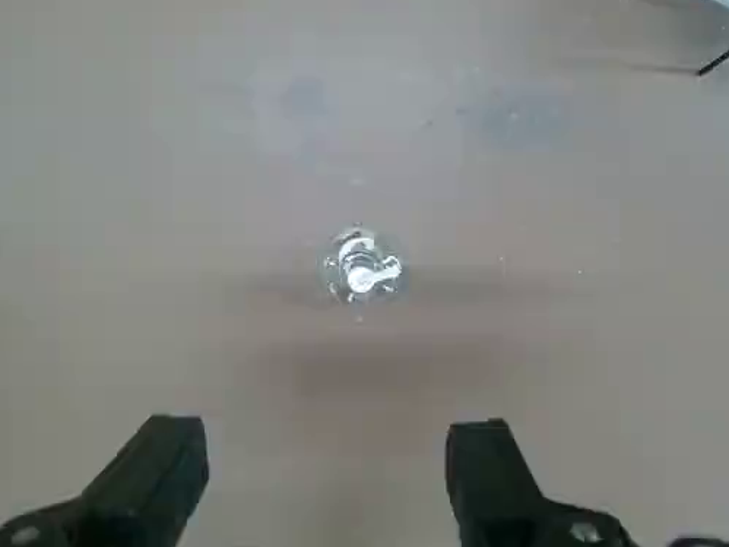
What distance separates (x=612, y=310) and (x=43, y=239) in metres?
0.603

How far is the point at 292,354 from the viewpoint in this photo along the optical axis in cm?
60.6

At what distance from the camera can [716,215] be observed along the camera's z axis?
587 millimetres

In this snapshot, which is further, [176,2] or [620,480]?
[620,480]

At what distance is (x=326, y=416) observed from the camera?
61.9cm

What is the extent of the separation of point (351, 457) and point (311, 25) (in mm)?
455

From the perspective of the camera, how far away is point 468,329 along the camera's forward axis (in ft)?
1.983

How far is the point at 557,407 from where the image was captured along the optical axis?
62.1cm

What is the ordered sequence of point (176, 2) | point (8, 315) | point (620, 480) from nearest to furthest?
point (176, 2) < point (8, 315) < point (620, 480)

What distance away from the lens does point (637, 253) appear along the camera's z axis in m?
0.593

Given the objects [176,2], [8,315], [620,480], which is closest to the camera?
[176,2]

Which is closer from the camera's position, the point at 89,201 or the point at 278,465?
the point at 89,201

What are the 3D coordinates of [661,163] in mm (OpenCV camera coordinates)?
(307, -114, 577)

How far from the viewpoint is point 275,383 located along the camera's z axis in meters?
0.612

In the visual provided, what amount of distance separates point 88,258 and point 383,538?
44.4 centimetres

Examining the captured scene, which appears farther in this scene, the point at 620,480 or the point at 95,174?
the point at 620,480

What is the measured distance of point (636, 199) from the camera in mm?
583

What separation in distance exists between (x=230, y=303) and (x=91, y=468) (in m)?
0.244

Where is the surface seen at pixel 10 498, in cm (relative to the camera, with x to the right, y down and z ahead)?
(-39.0, 24.7, 62.9)

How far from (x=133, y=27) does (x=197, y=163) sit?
0.146m

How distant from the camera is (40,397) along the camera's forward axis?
2.003 feet

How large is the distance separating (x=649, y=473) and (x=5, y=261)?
734 mm

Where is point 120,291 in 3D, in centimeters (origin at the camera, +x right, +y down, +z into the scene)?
(-25.5, 1.9, 59.2)
